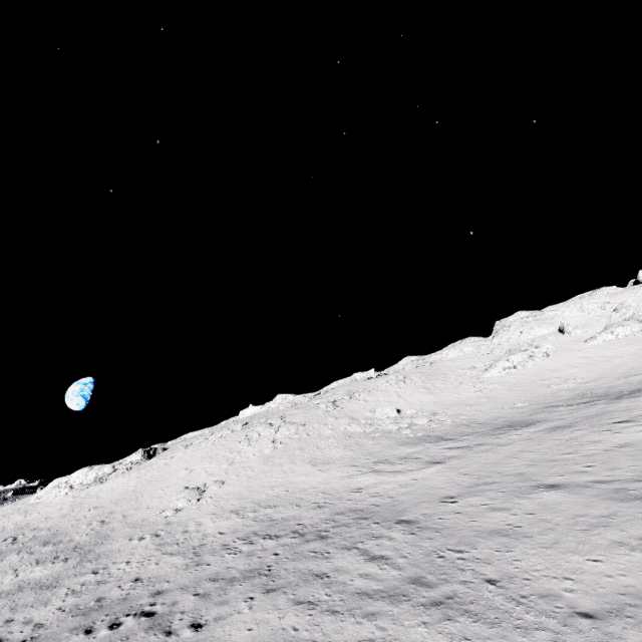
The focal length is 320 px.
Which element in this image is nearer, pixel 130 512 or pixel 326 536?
pixel 326 536

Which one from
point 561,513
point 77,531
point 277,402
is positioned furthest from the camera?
point 277,402

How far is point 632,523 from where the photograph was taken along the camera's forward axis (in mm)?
10430

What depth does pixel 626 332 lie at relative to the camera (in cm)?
4447

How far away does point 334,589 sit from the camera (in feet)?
35.0

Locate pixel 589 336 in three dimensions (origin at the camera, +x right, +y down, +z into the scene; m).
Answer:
(40.73, 2.36, 48.72)

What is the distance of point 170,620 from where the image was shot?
1126 cm

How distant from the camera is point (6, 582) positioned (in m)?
19.4

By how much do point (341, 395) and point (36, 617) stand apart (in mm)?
36181

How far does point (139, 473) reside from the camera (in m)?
38.3

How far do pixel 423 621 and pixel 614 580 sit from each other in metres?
5.11

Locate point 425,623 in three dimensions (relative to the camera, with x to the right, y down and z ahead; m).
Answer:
(2.71, 7.81, 8.29)

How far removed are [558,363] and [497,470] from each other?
34346 millimetres

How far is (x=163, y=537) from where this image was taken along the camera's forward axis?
21234 mm

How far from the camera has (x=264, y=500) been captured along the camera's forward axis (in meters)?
23.6

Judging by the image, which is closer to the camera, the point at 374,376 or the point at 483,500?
the point at 483,500

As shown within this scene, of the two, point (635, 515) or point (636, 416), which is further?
point (636, 416)

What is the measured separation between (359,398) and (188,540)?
95.4 ft

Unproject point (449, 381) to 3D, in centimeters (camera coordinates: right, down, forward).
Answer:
(1856, 874, 4622)

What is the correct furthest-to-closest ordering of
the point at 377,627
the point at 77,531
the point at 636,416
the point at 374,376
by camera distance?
1. the point at 374,376
2. the point at 77,531
3. the point at 636,416
4. the point at 377,627

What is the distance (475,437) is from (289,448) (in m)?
17.6

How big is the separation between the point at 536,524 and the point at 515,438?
1245 cm

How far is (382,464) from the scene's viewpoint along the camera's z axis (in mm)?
24547
